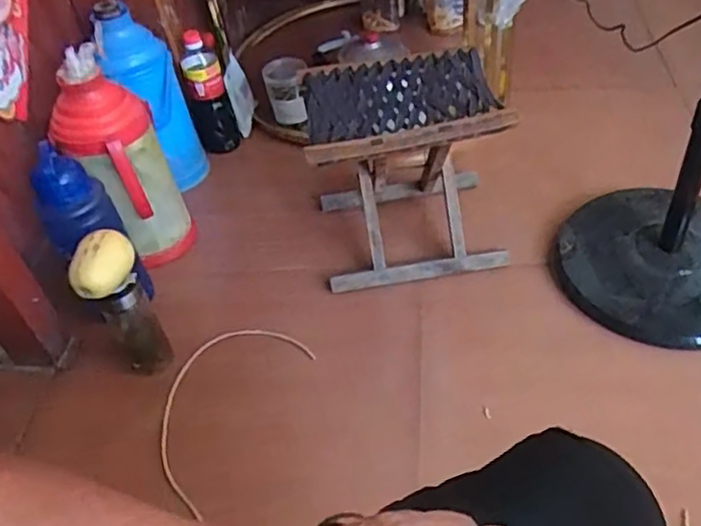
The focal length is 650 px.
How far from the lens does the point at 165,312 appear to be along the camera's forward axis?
1.13 meters

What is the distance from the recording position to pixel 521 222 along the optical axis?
4.517 feet

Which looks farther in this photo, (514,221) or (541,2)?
(541,2)

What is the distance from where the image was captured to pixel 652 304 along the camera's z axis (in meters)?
1.02

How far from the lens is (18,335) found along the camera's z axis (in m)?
1.04

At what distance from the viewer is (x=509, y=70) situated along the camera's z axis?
1451mm

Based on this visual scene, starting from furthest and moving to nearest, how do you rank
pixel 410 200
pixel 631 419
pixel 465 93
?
1. pixel 410 200
2. pixel 465 93
3. pixel 631 419

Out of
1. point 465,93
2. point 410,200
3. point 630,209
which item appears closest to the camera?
point 465,93

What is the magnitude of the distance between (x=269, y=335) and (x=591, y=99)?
34.50 inches

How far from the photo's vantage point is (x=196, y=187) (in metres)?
1.36

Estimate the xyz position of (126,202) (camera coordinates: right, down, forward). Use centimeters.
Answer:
(-36.4, -9.9, 110.7)

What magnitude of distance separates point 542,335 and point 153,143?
0.69 meters

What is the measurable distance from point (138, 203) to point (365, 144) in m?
0.42

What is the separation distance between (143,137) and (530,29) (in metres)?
0.90

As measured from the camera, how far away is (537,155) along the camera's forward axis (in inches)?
56.03

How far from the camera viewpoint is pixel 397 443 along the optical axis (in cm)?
94.0

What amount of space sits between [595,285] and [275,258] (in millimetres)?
567

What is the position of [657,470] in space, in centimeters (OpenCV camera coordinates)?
(40.7, 27.5, 84.1)

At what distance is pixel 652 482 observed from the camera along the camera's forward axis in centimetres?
83.7

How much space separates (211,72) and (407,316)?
0.63 m

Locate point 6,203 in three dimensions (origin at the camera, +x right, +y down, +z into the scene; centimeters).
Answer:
(-51.9, -9.0, 104.2)

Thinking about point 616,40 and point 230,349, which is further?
point 616,40

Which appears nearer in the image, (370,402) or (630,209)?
(370,402)
